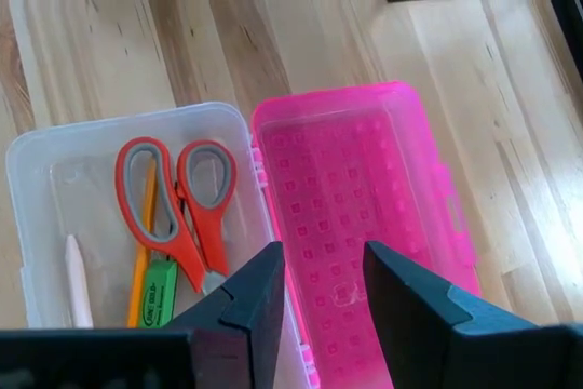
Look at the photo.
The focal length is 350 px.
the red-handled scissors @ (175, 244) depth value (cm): 21.5
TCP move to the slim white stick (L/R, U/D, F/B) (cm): 14.0 left, 8.4 down, 7.6 forward
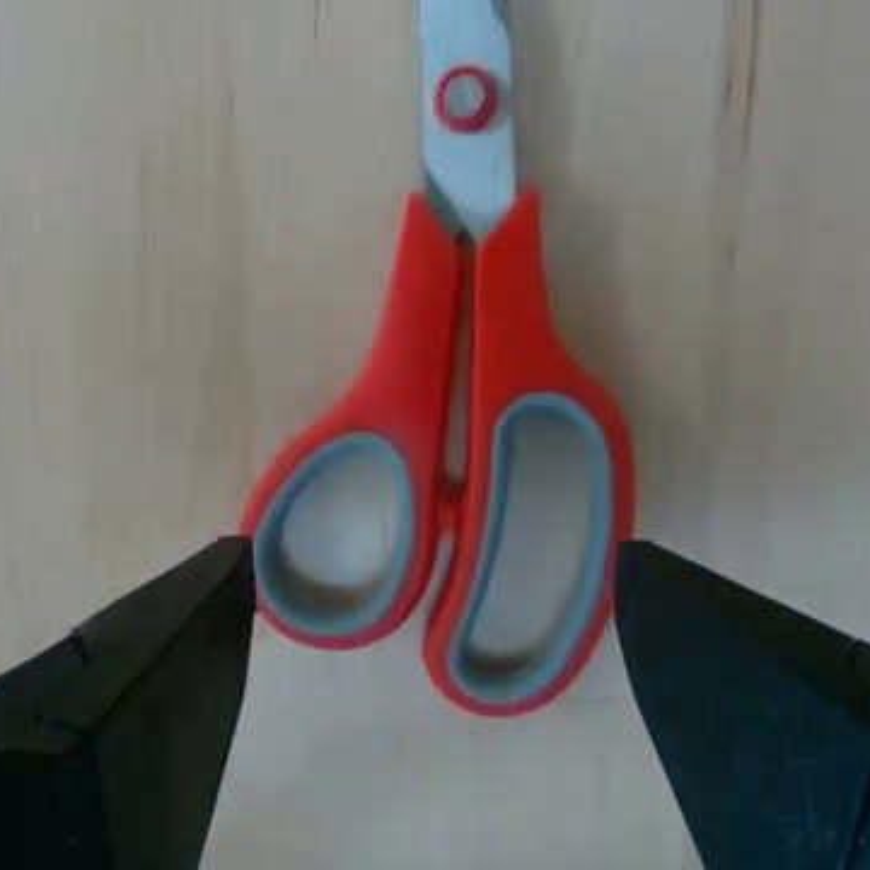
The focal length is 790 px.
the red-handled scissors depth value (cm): 13.9
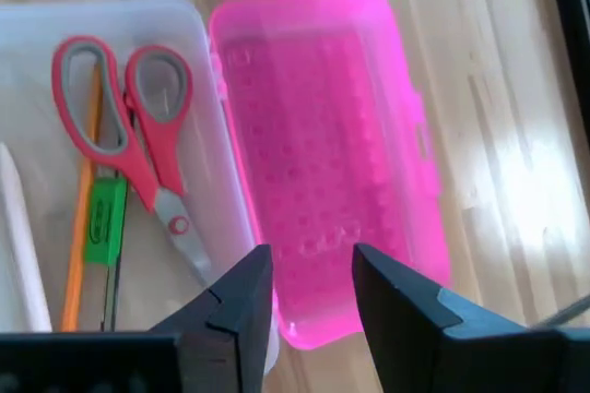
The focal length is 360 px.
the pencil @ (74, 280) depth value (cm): 20.2
